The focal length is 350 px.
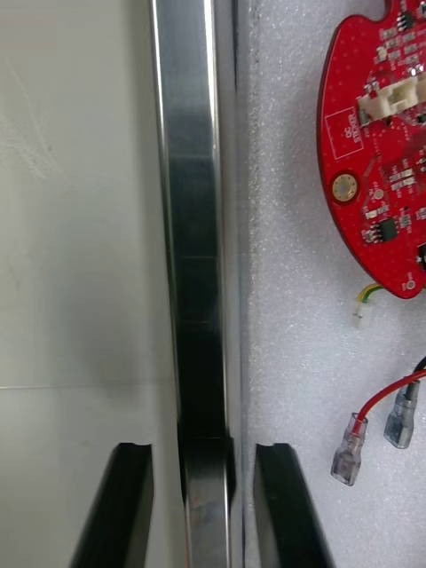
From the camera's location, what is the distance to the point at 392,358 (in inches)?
4.22

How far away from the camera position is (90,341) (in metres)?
0.110

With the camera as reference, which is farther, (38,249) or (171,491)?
(171,491)

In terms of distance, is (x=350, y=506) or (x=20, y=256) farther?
(x=350, y=506)

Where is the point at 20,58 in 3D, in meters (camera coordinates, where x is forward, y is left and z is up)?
(0.086, 0.046, 0.056)

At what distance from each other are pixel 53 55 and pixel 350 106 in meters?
0.073

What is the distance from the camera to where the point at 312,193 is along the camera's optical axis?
9.3 cm

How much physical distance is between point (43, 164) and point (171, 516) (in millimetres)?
130

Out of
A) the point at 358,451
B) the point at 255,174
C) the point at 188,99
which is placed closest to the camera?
the point at 188,99

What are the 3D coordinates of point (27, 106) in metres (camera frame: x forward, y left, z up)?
(0.090, 0.046, 0.046)

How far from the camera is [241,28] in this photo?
8.1cm

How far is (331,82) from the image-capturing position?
7.3cm

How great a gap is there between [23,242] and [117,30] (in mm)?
61

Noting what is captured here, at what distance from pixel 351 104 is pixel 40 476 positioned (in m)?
0.149

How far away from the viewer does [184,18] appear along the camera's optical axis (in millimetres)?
61

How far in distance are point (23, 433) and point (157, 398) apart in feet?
0.159

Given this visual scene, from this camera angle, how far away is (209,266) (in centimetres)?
7.4

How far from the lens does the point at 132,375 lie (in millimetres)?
113

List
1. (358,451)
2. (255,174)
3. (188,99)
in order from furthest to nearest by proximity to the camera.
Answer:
(358,451), (255,174), (188,99)

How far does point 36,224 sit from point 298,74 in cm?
7.9

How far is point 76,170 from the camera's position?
0.094 meters

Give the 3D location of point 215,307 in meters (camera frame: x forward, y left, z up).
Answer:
(0.076, -0.002, -0.005)

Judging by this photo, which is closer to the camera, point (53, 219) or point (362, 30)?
point (362, 30)
